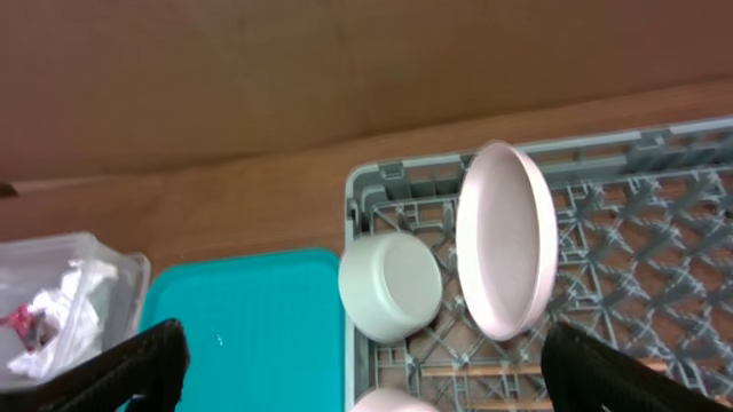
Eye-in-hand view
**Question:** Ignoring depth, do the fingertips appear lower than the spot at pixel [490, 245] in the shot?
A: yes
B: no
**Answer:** A: yes

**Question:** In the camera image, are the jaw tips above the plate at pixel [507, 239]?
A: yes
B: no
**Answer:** B: no

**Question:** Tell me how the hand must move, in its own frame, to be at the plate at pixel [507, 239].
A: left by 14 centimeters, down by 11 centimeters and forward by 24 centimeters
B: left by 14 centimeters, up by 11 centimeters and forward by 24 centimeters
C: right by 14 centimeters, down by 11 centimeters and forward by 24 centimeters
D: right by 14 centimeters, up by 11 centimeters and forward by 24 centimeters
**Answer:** C: right by 14 centimeters, down by 11 centimeters and forward by 24 centimeters

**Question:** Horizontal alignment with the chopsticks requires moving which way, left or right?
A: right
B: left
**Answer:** A: right

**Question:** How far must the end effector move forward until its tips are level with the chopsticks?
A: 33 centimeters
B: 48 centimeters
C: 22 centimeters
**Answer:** C: 22 centimeters

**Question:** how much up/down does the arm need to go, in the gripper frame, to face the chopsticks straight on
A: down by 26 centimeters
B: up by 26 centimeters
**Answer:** A: down by 26 centimeters

